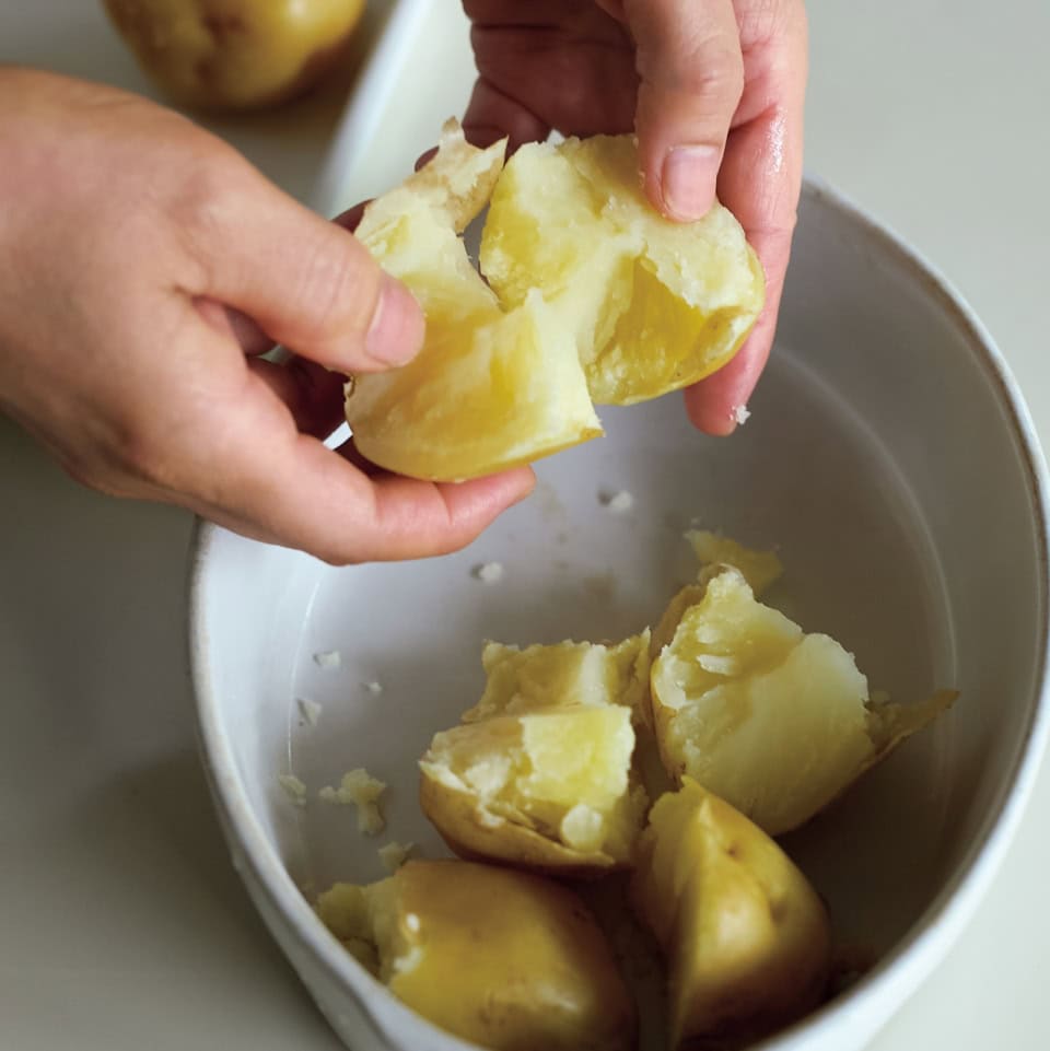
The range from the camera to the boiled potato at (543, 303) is 398 millimeters.
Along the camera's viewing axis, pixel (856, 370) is 491 millimeters out.
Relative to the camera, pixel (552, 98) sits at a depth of 503 millimeters.
